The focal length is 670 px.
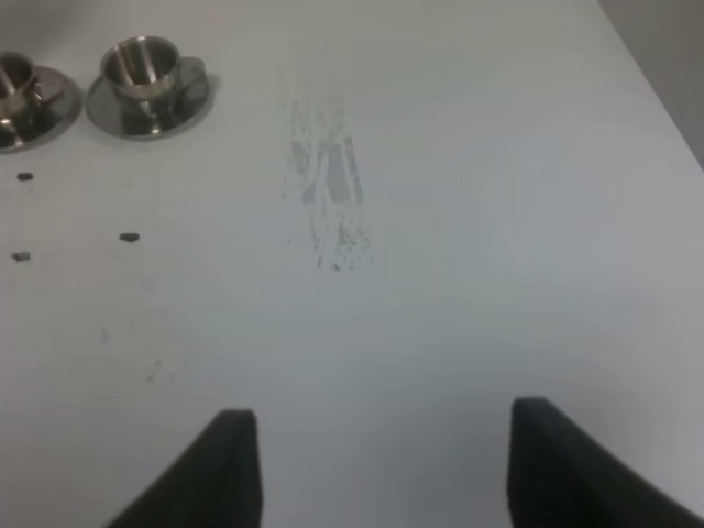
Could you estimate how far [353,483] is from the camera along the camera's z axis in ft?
1.132

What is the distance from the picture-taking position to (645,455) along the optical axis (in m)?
0.351

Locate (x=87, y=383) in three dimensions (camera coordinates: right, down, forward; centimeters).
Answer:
(-15.1, 6.7, 38.3)

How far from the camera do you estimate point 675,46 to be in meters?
0.518

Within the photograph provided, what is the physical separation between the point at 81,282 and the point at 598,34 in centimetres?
44.7

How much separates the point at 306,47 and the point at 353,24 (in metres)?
0.050

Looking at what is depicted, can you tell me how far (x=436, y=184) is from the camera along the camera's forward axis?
468 mm

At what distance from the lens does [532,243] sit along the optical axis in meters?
0.435

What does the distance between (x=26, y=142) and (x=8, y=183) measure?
0.115 ft

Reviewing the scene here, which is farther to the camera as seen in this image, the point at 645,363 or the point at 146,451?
the point at 645,363

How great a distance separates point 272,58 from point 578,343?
0.334m

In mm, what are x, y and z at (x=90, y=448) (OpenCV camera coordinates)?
(-140, 97, 360)

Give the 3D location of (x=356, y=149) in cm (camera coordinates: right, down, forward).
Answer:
(0.2, -8.5, 48.9)

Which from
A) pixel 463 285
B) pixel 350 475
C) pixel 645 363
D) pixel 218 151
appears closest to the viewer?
pixel 350 475

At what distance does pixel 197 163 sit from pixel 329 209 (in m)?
0.106

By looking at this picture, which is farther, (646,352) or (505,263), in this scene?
(505,263)

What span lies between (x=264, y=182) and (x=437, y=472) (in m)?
0.233

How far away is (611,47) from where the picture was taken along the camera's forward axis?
1.812ft

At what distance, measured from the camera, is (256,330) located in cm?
40.0

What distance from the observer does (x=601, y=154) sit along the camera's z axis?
481 mm

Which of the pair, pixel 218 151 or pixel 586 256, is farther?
pixel 218 151

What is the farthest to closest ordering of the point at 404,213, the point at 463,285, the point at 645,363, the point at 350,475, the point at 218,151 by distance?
the point at 218,151 → the point at 404,213 → the point at 463,285 → the point at 645,363 → the point at 350,475

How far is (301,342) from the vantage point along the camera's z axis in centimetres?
39.5
